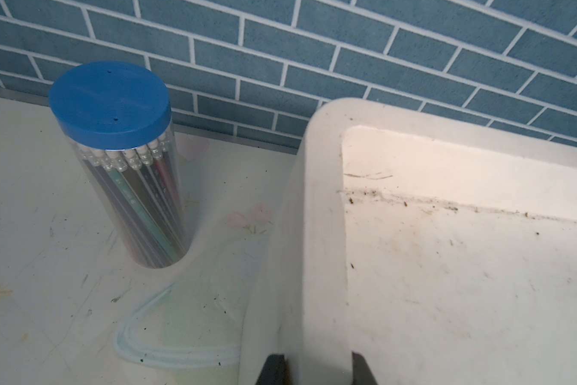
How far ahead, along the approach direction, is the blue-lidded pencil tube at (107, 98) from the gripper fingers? 13.5 centimeters or so.
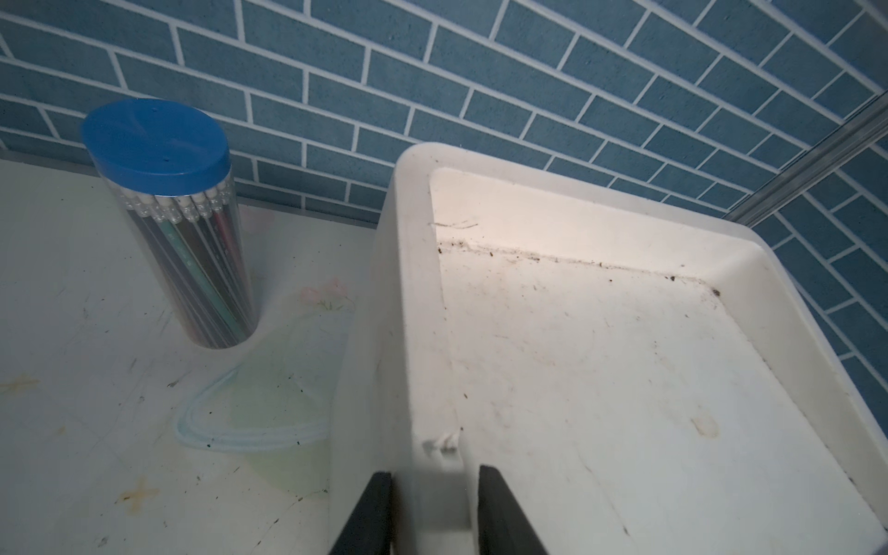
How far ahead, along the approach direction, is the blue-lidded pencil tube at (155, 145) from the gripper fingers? 13.5 centimeters or so.
